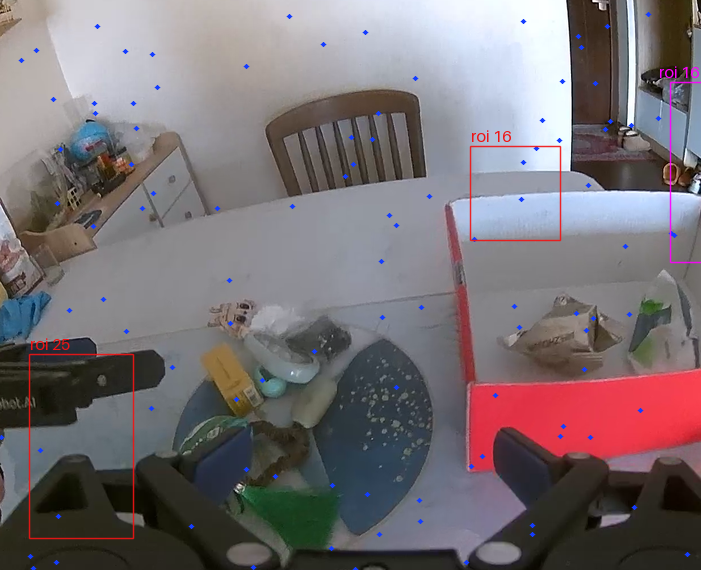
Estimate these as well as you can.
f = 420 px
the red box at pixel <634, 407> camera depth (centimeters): 20.7
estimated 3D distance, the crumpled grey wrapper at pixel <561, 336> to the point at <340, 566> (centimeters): 30.3
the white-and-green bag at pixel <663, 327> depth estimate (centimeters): 27.6
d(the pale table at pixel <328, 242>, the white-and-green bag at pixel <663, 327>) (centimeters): 41.8
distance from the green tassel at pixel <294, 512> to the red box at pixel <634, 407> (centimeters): 24.8
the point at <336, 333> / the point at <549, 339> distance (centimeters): 19.5
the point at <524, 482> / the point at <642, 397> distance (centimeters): 16.3
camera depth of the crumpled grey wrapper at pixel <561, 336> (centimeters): 30.3
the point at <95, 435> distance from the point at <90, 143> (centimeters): 110.7
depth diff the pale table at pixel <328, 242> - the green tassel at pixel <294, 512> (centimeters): 29.0
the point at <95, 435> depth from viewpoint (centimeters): 38.6
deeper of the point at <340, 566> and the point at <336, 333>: point at <336, 333>
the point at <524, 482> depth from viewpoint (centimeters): 9.6
